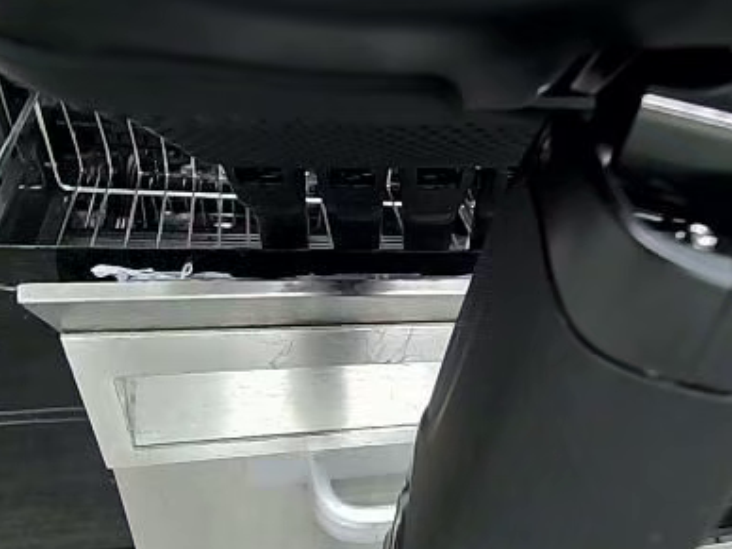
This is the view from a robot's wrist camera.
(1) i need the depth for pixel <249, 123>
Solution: Close to 3.0 in.
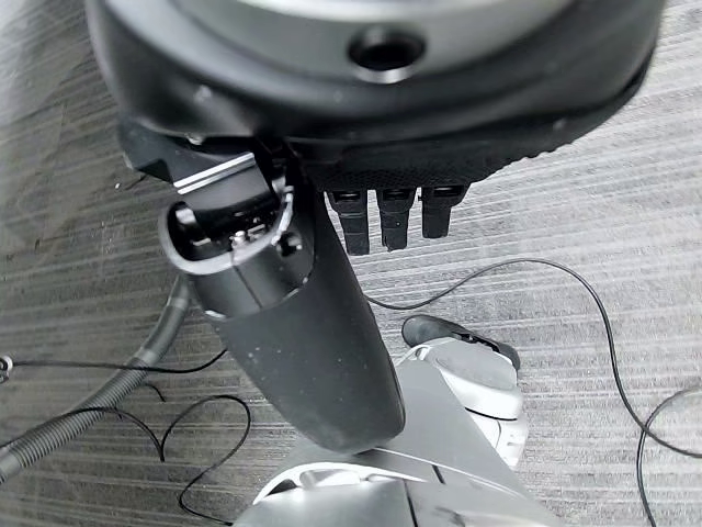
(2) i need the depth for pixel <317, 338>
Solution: Close to 3.1 in.
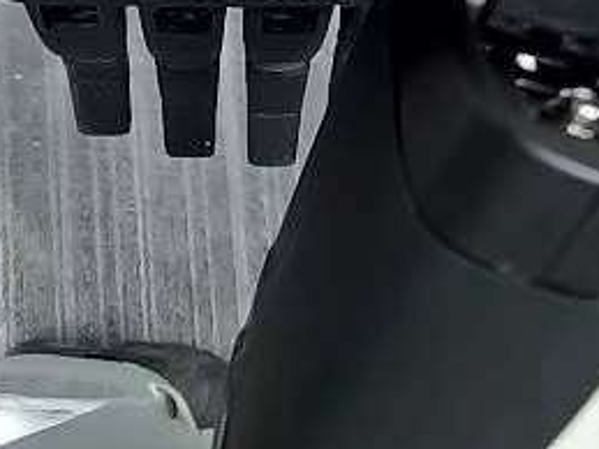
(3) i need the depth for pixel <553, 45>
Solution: Close to 2.4 in.
